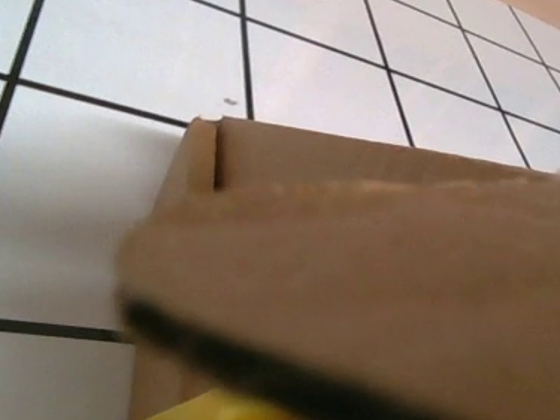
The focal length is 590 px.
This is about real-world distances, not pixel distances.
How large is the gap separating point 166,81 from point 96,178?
6.9 centimetres

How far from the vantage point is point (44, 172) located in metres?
0.21

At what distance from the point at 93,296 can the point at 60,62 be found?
10.9 centimetres

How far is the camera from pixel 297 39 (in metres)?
0.34

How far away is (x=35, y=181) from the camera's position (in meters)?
0.21

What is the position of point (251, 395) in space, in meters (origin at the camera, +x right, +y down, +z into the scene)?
(-0.003, 0.023, 0.078)

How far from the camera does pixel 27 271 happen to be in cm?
19.1

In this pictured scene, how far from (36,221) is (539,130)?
352mm

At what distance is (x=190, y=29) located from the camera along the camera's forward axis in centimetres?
30.4

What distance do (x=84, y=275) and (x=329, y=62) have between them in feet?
0.66

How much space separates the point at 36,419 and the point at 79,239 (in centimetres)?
5.9

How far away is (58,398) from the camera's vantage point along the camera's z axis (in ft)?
0.57

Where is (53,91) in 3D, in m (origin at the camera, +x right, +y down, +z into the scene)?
(-0.089, -0.047, 0.238)

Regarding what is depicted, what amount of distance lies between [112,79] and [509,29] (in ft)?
1.34

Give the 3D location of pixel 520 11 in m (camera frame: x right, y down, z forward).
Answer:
(0.248, -0.204, 0.573)

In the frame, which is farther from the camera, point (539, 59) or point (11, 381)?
point (539, 59)

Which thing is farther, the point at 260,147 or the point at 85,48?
the point at 85,48

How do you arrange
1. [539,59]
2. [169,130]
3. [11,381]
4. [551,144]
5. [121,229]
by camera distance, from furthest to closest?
[539,59]
[551,144]
[169,130]
[121,229]
[11,381]

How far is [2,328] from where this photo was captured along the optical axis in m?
0.18

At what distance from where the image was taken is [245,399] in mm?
77

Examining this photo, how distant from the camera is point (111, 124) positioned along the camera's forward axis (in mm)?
241

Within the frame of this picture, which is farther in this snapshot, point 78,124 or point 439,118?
point 439,118

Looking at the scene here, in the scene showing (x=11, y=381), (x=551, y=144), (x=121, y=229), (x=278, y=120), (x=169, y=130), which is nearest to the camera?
(x=11, y=381)
